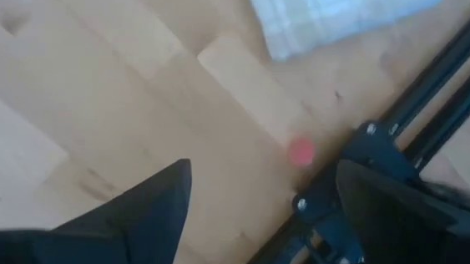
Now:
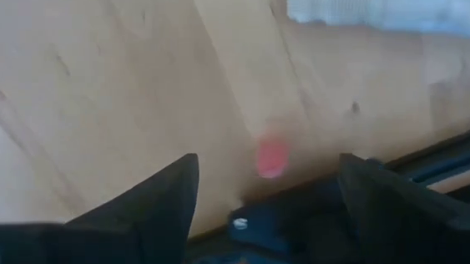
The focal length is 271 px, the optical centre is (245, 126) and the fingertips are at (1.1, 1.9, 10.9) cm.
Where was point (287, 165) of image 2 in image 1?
[313, 153]
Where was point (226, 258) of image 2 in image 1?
[305, 235]
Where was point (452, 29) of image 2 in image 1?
[371, 25]
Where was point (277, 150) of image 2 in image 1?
[303, 146]
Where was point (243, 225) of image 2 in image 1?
[304, 205]
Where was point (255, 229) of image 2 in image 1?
[314, 205]
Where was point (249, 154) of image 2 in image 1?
[285, 156]
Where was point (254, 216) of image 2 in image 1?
[309, 196]
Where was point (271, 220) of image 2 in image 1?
[323, 191]
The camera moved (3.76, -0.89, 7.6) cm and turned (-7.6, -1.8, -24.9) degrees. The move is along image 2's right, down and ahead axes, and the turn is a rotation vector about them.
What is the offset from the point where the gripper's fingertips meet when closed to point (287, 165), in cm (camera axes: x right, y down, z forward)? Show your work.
In image 1: (313, 153)
Lens distortion: small
Corrected for the turn = (313, 153) rotated by (7.6, 1.8, 24.9) degrees = (311, 146)
Shift in x = 311 - 287 = 24 px
Pixels from centre = 311 - 245 = 66 px
Depth = (focal length * move right - pixels from centre * move ahead) / shift = (271 * 3.76 - 66 * 7.6) / 24 = (1018.96 - 501.6) / 24 = 517.36 / 24 = 21.6 cm
Right of the camera = (x - centre x) * depth / focal length = (287 - 245) * 21.6 / 271 = 3.3 cm
Down from the camera = (y - centre y) * depth / focal length = (165 - 126) * 21.6 / 271 = 3.1 cm
Offset = (right, down, depth) - fingertips = (3.3, 3.1, 21.6) - (1.1, 1.9, 10.9) = (2.2, 1.2, 10.7) cm
If I closed now, would that point be between the fingertips? no
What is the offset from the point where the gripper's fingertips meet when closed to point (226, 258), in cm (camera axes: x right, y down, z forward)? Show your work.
In image 1: (305, 235)
Lens distortion: small
Corrected for the turn = (305, 235) rotated by (7.6, 1.8, 24.9) degrees = (269, 212)
Shift in y = 212 - 258 = -46 px
Pixels from centre = 212 - 126 = 86 px
Depth = (focal length * move down - pixels from centre * move ahead) / shift = (271 * (-0.89) - 86 * 7.6) / (-46) = (-241.19 - 653.6) / (-46) = -894.79 / (-46) = 19.5 cm
Right of the camera = (x - centre x) * depth / focal length = (226 - 245) * 19.5 / 271 = -1.4 cm
Down from the camera = (y - centre y) * depth / focal length = (258 - 126) * 19.5 / 271 = 9.5 cm
Offset = (right, down, depth) - fingertips = (-1.4, 9.5, 19.5) - (1.1, 1.9, 10.9) = (-2.5, 7.6, 8.6) cm
If I closed now, would that point be between the fingertips? no
